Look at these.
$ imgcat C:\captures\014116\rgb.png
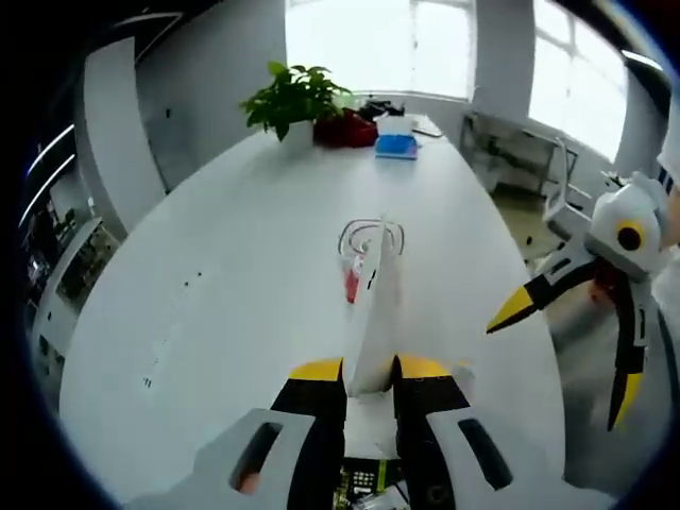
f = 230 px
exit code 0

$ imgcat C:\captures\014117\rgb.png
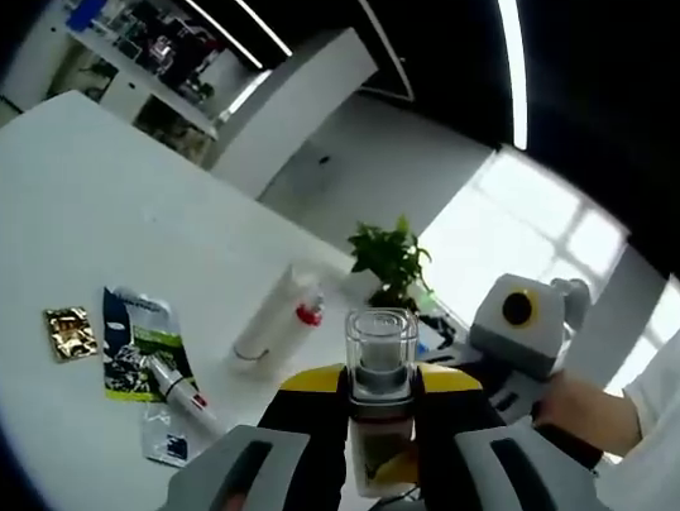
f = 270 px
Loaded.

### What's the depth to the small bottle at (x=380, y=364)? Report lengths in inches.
3.7

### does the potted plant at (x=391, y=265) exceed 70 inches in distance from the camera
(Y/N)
N

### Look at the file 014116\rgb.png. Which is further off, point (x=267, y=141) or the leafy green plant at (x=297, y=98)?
point (x=267, y=141)

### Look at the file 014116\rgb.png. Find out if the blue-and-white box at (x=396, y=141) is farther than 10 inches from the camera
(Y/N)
Y

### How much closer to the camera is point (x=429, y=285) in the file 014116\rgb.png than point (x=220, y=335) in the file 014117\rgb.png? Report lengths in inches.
2.1

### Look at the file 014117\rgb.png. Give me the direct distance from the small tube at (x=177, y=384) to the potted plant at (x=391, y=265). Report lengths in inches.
35.0

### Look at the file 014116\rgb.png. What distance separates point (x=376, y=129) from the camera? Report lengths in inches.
27.3

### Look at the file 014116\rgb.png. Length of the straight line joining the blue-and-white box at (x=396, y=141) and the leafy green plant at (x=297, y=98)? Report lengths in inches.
14.2

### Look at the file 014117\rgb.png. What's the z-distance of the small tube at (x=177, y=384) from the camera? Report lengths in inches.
8.2

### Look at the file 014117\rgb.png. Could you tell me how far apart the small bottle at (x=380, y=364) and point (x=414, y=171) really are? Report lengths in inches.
113.2

